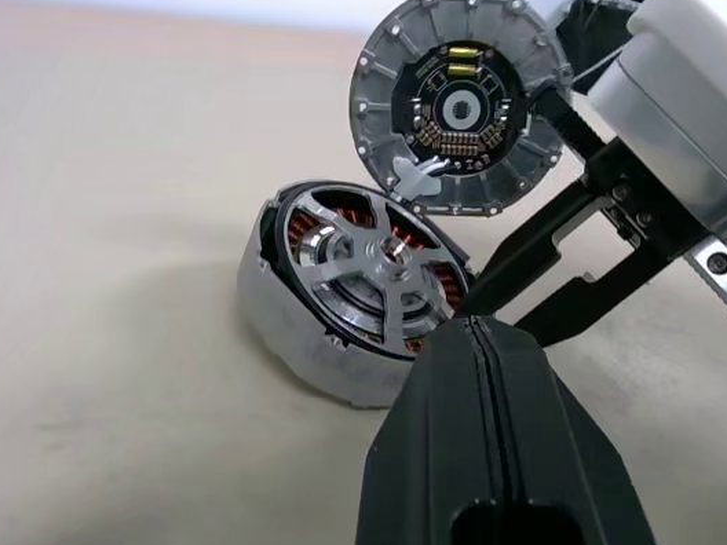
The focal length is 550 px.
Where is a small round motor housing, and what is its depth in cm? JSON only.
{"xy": [346, 280], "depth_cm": 18.9}
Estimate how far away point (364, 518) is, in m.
0.06
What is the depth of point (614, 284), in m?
0.17
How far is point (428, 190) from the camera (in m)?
0.20
